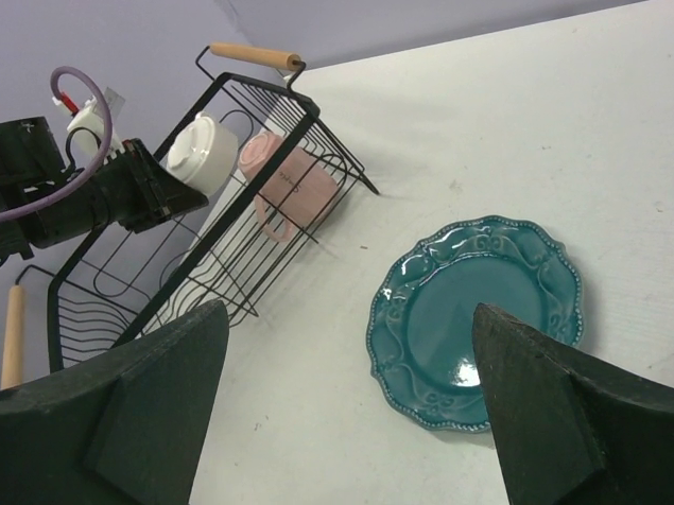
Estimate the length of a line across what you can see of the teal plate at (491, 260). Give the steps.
Actual size ≈ 20.0 cm
Edges: (387, 398), (552, 240)
Apparent size = √((552 - 387)² + (398 - 240)²) = 228 px
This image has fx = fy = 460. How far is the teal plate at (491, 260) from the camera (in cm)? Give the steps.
Distance from the camera = focal length × actual size / apparent size = 460 × 20.0 / 228 = 40.4 cm
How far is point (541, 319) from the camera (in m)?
0.380
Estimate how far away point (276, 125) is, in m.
0.852
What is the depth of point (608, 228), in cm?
39.9
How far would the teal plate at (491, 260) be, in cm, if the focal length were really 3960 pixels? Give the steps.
Distance from the camera = focal length × actual size / apparent size = 3960 × 20.0 / 228 = 347.4 cm
